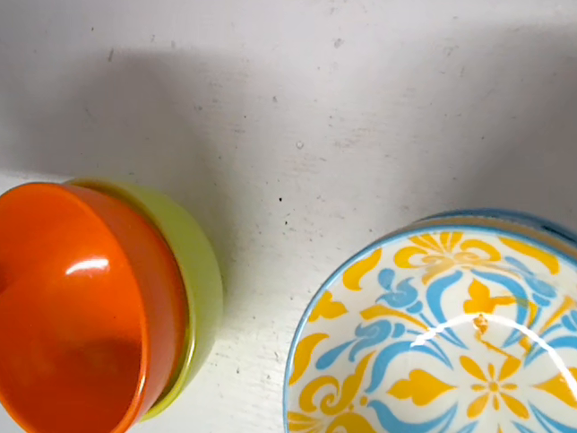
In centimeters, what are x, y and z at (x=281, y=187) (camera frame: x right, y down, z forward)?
(-0.2, -1.3, 29.9)

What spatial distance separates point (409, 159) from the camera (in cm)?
26.8

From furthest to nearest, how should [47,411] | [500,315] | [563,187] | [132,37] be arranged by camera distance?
[132,37] > [47,411] > [563,187] > [500,315]

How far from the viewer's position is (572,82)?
9.18 inches

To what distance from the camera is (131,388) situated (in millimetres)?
288

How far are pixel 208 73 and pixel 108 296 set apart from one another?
4.64 inches

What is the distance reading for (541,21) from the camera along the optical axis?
236mm

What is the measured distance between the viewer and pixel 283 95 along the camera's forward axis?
0.961ft

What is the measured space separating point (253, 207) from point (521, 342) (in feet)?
0.489

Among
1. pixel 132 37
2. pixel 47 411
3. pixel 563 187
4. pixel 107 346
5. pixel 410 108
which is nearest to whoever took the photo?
pixel 563 187

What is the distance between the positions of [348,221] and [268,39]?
9.0cm

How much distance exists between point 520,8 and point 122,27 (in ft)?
0.675

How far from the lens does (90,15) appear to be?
342 millimetres

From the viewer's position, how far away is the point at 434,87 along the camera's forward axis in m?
0.259

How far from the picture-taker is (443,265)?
19.6 centimetres

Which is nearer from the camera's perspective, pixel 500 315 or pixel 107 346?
pixel 500 315

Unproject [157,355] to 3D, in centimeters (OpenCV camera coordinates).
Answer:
(-5.3, 5.3, 24.8)

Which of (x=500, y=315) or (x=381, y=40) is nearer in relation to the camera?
(x=500, y=315)

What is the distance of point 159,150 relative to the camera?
0.332 m

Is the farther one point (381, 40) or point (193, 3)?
point (193, 3)

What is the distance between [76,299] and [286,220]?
0.113m

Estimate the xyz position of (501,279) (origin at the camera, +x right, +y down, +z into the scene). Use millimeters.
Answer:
(72, 20, 199)

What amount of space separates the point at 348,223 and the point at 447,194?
0.049 metres
